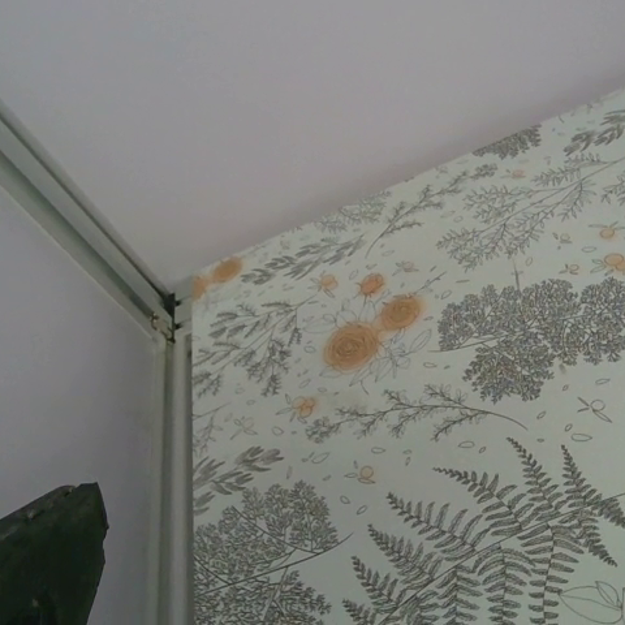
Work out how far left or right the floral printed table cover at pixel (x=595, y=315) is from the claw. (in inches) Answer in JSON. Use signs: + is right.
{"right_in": 5.4}
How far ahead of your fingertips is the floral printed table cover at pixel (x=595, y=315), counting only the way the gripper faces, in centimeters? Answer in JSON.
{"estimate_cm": 23.1}
